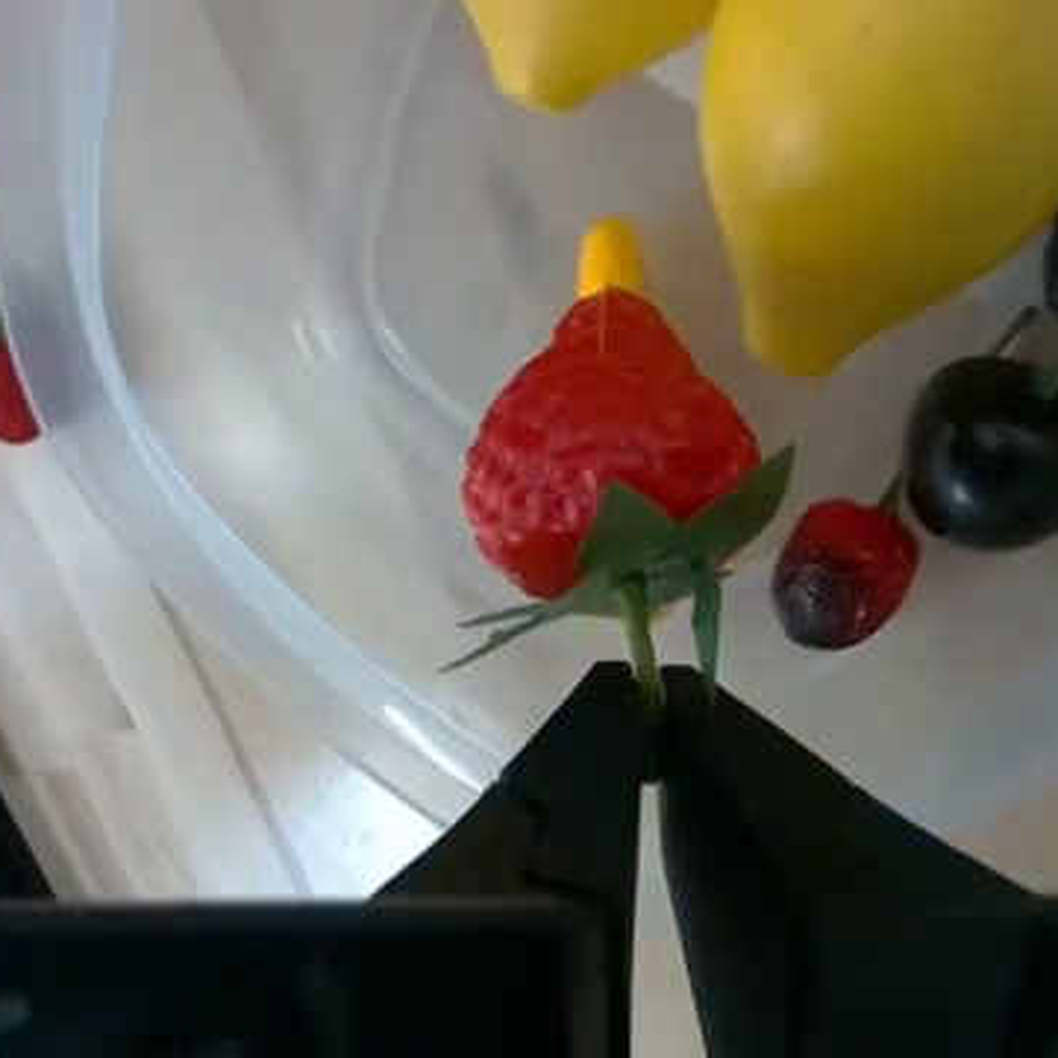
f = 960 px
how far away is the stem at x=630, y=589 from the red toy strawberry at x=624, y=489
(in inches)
Somewhere around 0.4in.
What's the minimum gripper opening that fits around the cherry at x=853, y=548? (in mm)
It measures about 20mm.
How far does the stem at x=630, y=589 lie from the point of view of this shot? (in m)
About 0.092m.
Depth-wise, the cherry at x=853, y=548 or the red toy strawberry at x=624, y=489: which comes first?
It's the red toy strawberry.
